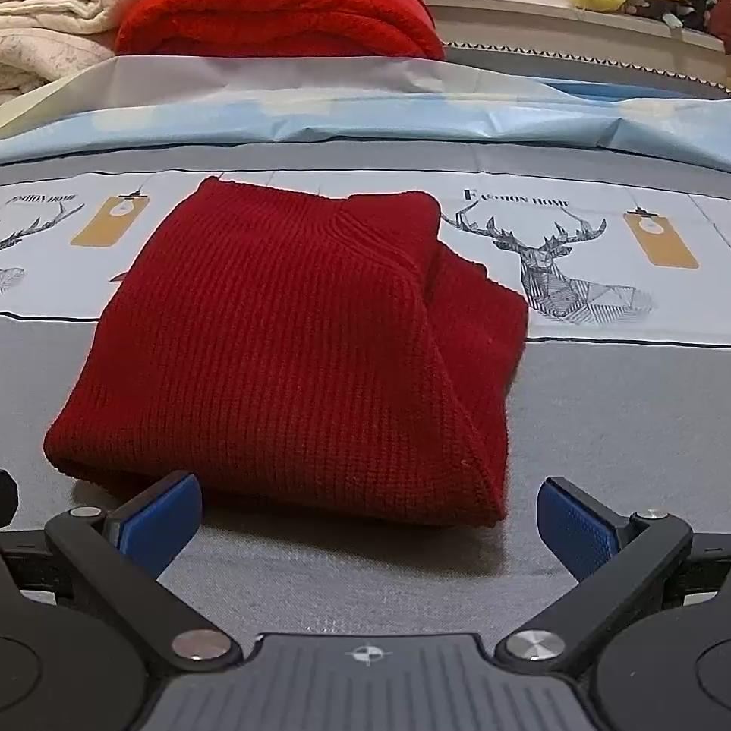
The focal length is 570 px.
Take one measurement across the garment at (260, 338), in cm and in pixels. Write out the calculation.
Physical size ~ 28.5 cm
Endpoints: (99, 319), (517, 370)
Apparent size = sqrt((517 - 99)**2 + (370 - 319)**2) = 421 px
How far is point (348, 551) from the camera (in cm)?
29.7
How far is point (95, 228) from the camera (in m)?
0.593
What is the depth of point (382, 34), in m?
0.842
